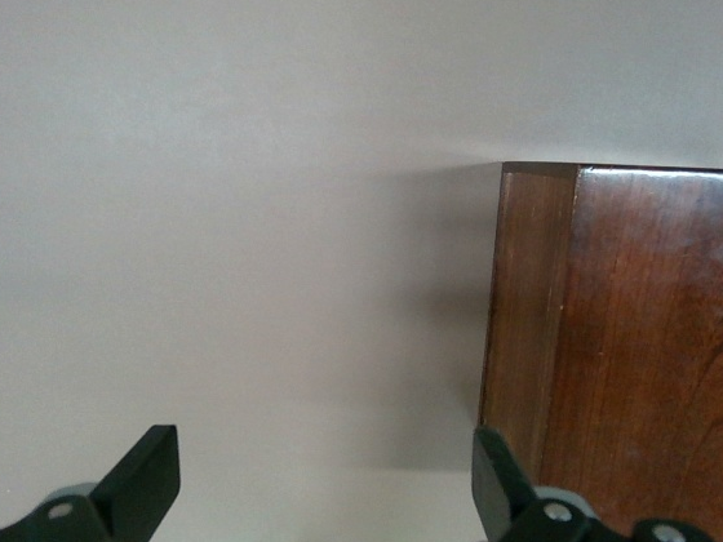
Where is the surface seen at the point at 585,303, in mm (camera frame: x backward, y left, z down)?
(-405, -181, 26)

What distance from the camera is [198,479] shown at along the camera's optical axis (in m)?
0.683

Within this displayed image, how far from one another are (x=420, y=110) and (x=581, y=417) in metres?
0.366

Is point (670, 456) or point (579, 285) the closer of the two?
point (579, 285)

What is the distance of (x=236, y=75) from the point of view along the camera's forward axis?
1.872 feet

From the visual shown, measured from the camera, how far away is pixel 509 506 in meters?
0.115

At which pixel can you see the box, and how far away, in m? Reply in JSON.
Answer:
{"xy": [648, 337], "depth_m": 0.410}

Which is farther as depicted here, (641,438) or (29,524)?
(641,438)

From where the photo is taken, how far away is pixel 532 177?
49.0 centimetres

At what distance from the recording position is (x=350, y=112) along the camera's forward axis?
0.579m

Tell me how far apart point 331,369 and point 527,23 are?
1.551ft

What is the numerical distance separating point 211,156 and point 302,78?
14.2 cm

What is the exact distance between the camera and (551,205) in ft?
1.430

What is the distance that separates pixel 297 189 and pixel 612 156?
0.375 m

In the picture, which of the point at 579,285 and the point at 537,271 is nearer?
the point at 579,285

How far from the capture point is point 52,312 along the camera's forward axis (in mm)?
633

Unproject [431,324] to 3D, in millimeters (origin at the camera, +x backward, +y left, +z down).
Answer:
(-634, -89, 67)

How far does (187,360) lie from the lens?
0.646 m
